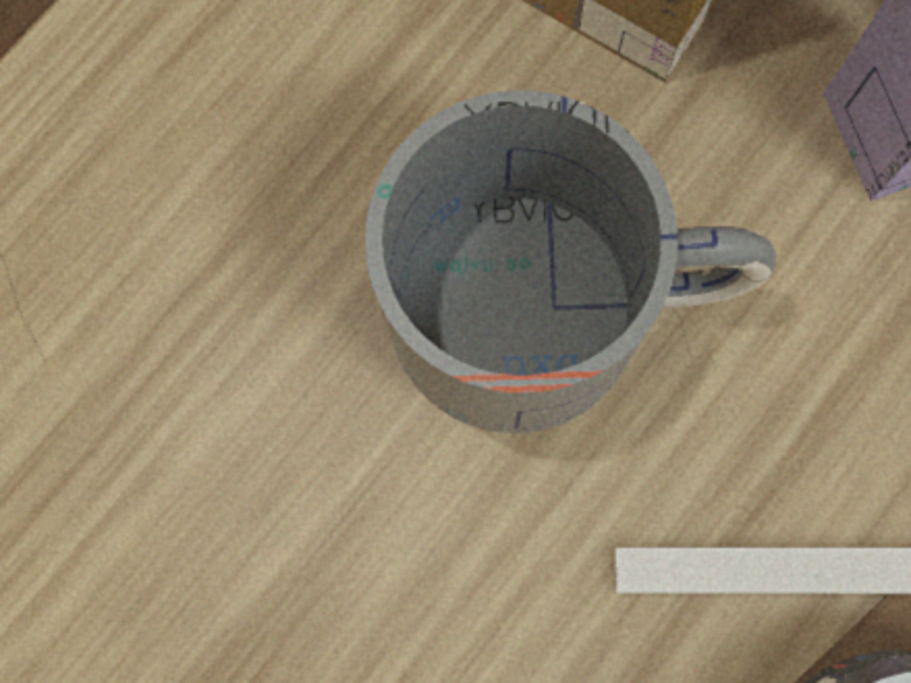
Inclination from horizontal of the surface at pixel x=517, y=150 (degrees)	90°
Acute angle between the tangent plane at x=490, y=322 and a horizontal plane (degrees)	0°
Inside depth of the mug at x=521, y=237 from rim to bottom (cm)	7.6 centimeters
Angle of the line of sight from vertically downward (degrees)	11°
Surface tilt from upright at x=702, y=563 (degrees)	90°
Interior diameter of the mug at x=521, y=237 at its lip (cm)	6.6 centimeters
